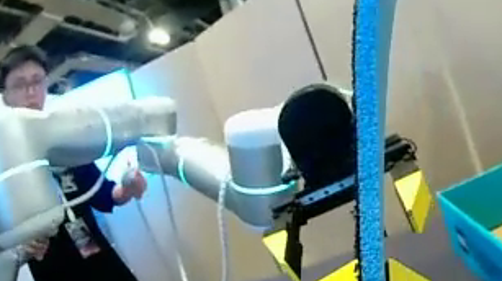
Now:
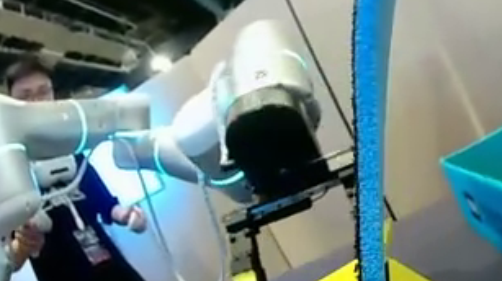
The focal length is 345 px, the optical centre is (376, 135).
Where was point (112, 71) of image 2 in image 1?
[109, 39]
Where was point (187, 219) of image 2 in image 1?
[177, 203]
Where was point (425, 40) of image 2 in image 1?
[427, 51]
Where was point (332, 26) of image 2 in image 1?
[336, 27]
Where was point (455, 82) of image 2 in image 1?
[451, 95]
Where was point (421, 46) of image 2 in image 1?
[422, 57]
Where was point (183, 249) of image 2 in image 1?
[171, 232]
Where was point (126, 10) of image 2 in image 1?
out of view
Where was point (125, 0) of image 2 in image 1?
out of view
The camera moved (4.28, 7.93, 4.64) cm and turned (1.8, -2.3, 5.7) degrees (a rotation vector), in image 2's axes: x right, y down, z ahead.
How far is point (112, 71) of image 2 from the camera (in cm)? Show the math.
In image 1: (109, 39)
Lens distortion: too large to triangulate
Depth by eye ≈ 523.2 cm
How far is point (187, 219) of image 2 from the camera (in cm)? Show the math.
In image 1: (177, 203)
Lens distortion: too large to triangulate
Depth by eye ≈ 174.0 cm
